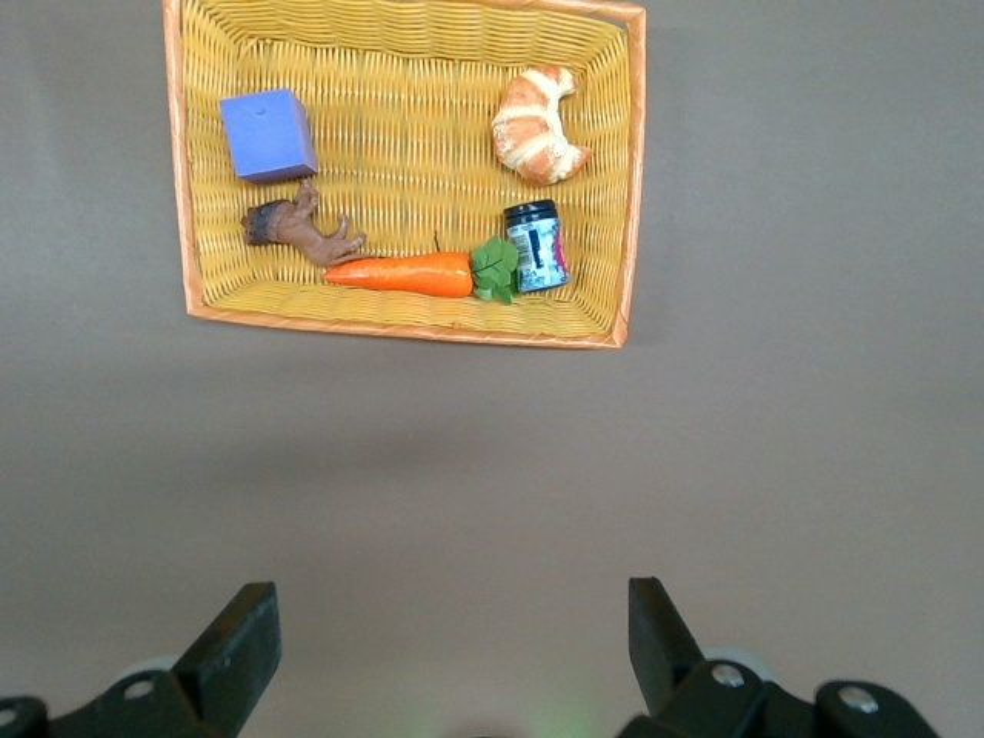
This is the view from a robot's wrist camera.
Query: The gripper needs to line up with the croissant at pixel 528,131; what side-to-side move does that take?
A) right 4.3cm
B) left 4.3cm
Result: A)
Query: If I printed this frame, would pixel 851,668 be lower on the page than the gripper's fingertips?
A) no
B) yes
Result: B)
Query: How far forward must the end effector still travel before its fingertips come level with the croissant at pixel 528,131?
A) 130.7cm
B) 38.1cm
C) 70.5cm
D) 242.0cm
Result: B)
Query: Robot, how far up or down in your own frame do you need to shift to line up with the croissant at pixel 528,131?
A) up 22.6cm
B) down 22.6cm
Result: A)
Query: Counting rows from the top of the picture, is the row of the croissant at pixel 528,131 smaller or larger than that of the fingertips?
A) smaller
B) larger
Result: A)
